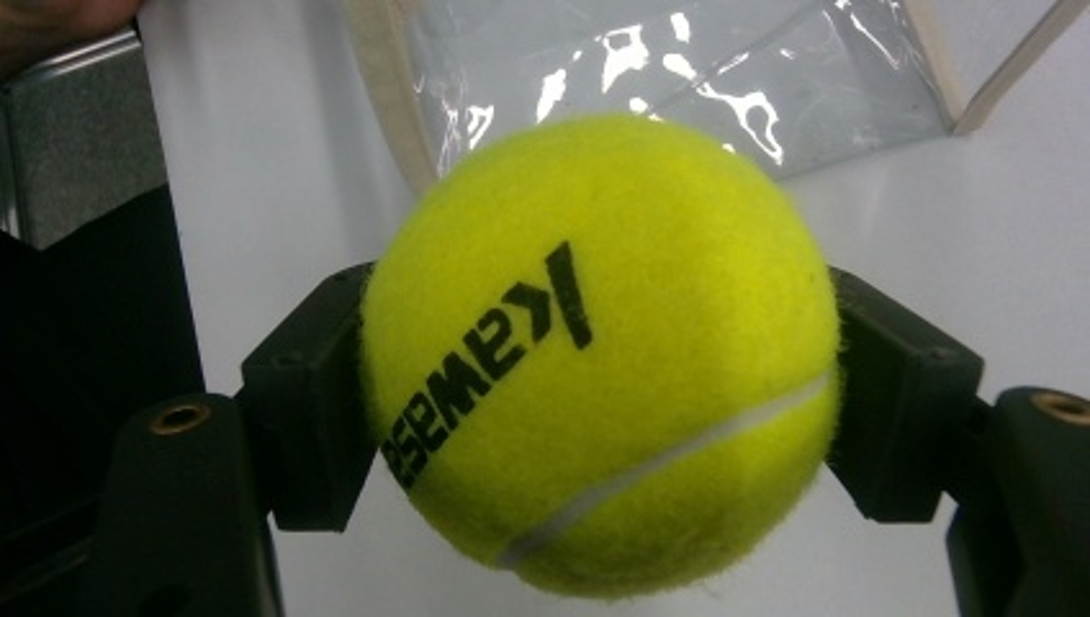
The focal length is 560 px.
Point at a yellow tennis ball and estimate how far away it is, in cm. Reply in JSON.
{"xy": [600, 358], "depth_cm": 6.2}
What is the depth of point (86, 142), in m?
1.07
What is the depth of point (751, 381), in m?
0.06
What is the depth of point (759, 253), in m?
0.07
